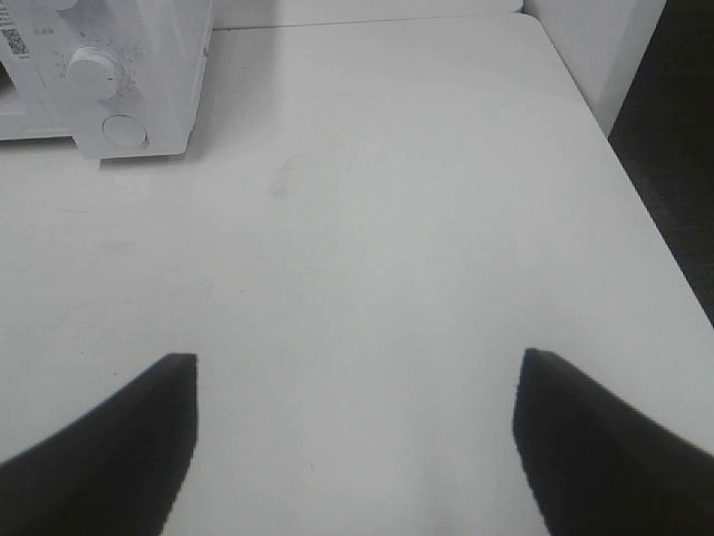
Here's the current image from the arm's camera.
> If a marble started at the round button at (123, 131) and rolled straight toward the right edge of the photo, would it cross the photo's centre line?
yes
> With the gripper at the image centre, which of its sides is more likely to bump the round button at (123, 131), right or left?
left
